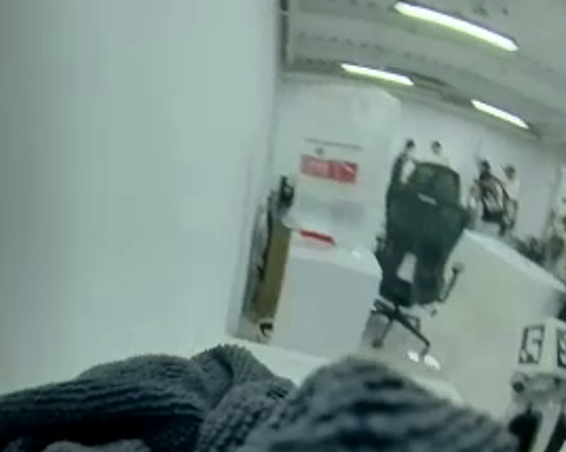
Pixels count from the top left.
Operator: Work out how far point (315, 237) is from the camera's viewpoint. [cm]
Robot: 106.0 cm
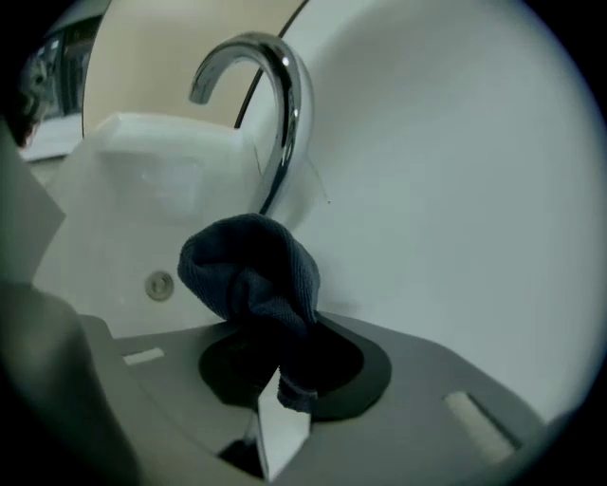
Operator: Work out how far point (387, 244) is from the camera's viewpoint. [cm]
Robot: 10.1 cm
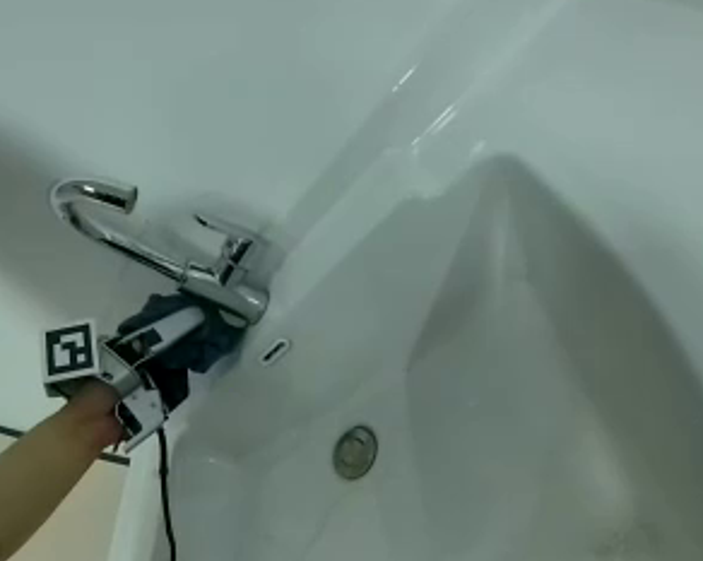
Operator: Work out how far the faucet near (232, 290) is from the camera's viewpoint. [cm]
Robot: 41.8 cm
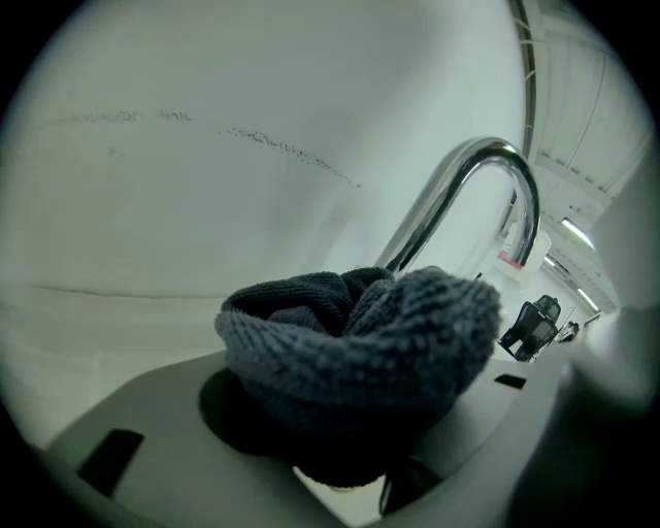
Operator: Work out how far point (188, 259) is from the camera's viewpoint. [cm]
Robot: 9.4 cm
